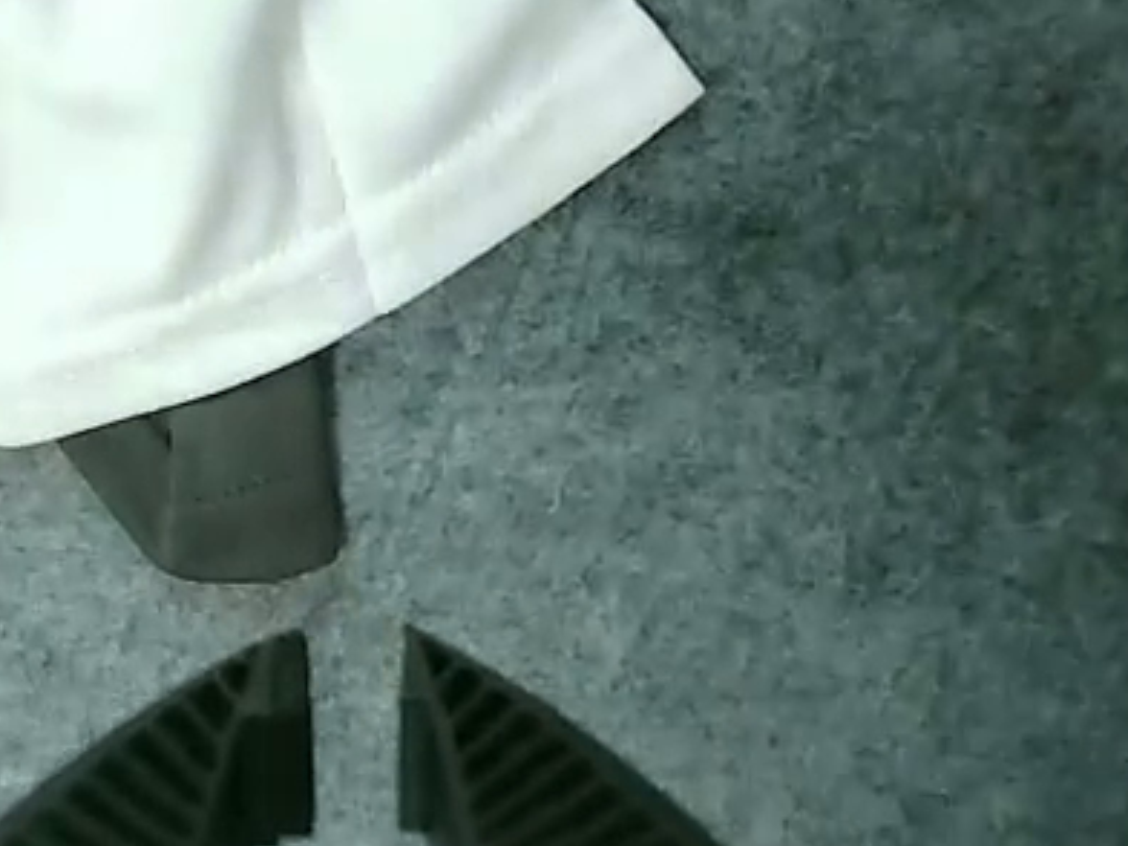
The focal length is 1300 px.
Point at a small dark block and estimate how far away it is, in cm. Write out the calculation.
Location: (220, 484)
Edge pixels: (199, 401), (261, 584)
Size in the image = sqrt((261 - 199)**2 + (584 - 401)**2) = 193 px
True size ~ 3.5 cm
Distance from the camera = focal length * true size / size in the image = 1300 * 3.5 / 193 = 23.6 cm
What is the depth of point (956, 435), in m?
0.228
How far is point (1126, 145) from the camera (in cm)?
21.8
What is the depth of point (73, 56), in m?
0.188
